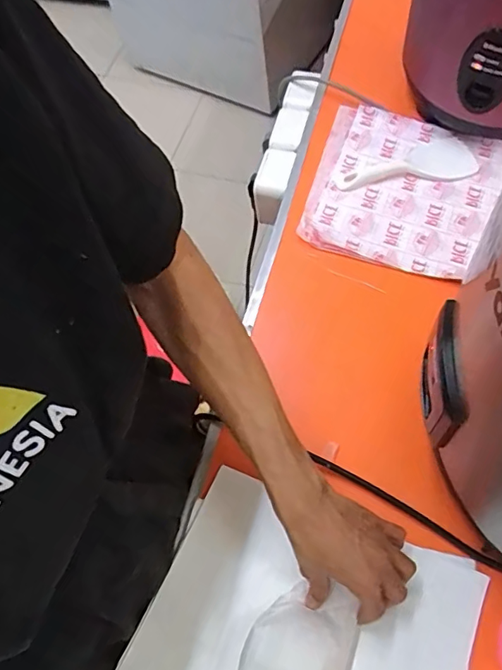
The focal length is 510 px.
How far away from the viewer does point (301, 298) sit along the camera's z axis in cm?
64.2

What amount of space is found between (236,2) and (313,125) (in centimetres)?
88.4

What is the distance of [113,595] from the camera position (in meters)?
0.384

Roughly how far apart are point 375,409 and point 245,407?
31.1 centimetres

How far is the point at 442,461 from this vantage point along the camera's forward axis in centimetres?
43.0

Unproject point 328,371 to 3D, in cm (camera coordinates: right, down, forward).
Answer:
(10.6, 5.0, 65.2)

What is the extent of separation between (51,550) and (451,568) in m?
0.334

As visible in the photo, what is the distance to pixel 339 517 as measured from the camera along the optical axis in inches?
14.84

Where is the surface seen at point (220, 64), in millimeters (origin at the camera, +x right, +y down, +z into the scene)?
(-77, -837, 1671)

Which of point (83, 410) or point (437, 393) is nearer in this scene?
point (83, 410)

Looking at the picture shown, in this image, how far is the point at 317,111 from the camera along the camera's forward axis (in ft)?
2.393

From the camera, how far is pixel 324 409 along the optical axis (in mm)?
659

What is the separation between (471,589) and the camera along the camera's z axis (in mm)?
418

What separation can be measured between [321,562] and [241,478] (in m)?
0.138

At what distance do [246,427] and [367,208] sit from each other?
38.4 centimetres

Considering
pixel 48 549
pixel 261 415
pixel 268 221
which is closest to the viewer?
pixel 48 549

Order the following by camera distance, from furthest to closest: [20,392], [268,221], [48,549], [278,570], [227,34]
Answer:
[227,34]
[268,221]
[278,570]
[48,549]
[20,392]

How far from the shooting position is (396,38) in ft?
3.262

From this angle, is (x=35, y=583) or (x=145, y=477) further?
(x=145, y=477)

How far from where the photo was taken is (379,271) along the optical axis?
1.963 feet

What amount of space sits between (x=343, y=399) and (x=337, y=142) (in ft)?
1.152

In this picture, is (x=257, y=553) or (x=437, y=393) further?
(x=257, y=553)

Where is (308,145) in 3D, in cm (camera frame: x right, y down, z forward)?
(8.4, -25.4, 69.9)
